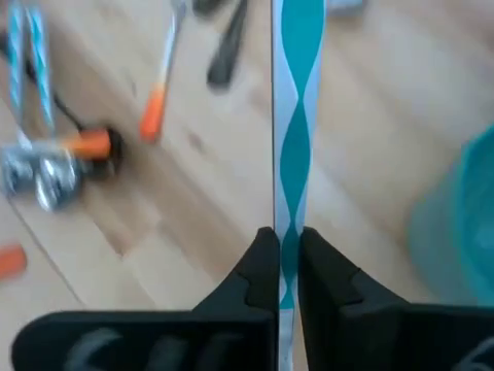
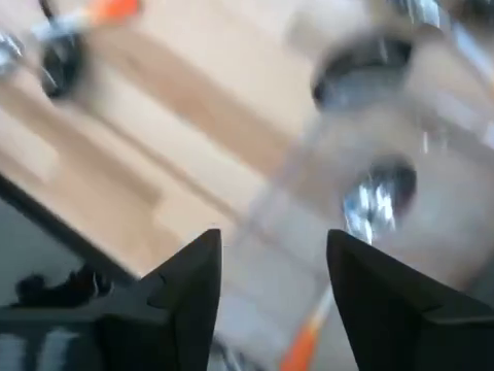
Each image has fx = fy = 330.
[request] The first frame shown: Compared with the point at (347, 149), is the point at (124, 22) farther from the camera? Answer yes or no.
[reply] yes
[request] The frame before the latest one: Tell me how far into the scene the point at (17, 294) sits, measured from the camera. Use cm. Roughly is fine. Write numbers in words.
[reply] twenty-six centimetres
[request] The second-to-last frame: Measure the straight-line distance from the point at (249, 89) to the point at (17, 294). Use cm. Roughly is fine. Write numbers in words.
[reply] twenty-four centimetres
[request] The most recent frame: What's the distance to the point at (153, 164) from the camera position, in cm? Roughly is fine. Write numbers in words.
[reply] twenty-seven centimetres
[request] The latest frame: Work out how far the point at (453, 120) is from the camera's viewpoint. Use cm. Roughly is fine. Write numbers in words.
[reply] twenty-three centimetres
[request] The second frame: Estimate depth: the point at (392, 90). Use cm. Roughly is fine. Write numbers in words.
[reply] twenty-three centimetres
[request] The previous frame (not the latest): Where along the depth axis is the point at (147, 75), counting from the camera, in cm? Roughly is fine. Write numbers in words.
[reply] twenty-eight centimetres
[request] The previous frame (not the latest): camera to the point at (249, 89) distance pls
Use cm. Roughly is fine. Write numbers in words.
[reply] twenty-six centimetres
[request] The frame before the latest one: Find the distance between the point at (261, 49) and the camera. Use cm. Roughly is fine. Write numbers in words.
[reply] twenty-seven centimetres
